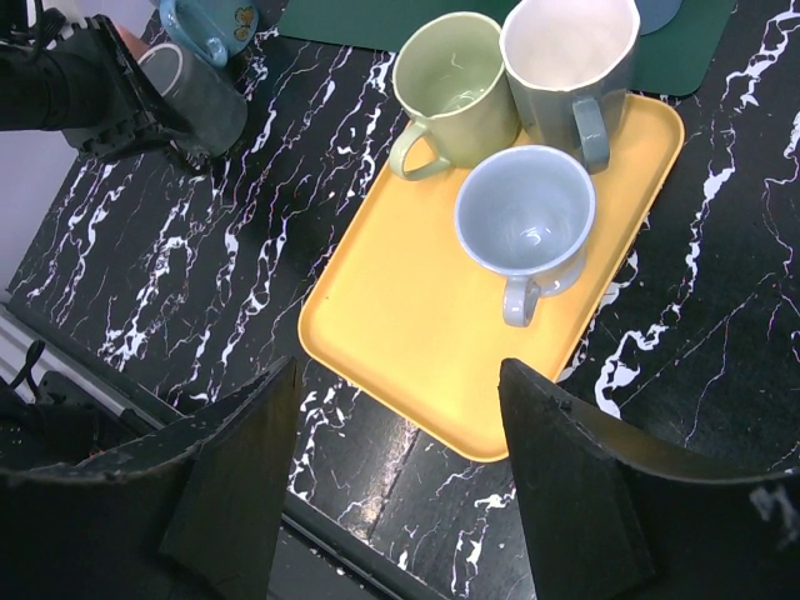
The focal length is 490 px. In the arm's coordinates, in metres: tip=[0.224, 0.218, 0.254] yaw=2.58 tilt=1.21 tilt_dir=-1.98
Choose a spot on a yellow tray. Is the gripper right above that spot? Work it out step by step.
Yellow tray: at (411, 324)
Where the gripper would land: (526, 421)
Error right in the image ~ -0.086 m
Error up in the image ~ 0.082 m
Image right, in the arm's axes = (cos(yaw), sin(yaw)) = (cos(2.58), sin(2.58)) = (-0.846, 0.533)
Image up, in the arm's axes = (-sin(yaw), cos(yaw)) = (-0.533, -0.846)
Move = error right * image right + error up * image up = -0.086 * (-0.846, 0.533) + 0.082 * (-0.533, -0.846) = (0.029, -0.115) m
Goal = tip + move = (0.224, 0.218) + (0.029, -0.115) = (0.253, 0.103) m
Distance to move = sqrt(0.029**2 + (-0.115)**2) = 0.119 m
Lined up (within 0.02 m)? 0.119 >= 0.02, so no
